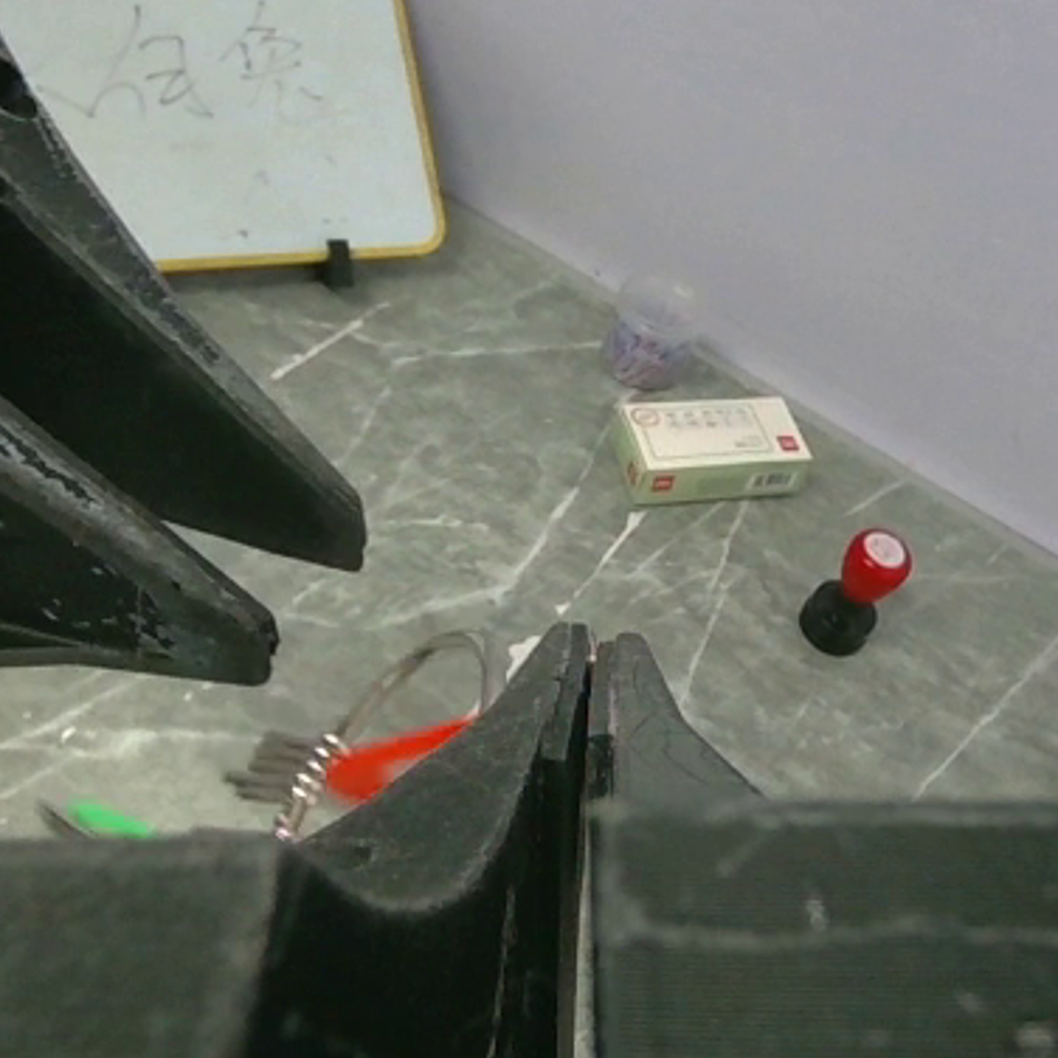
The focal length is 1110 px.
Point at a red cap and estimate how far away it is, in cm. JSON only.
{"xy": [879, 564], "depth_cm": 58.7}
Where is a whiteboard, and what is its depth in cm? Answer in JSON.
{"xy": [229, 74], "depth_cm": 68.1}
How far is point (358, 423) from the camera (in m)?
0.649
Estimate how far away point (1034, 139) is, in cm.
61.3
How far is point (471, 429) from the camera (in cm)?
67.1
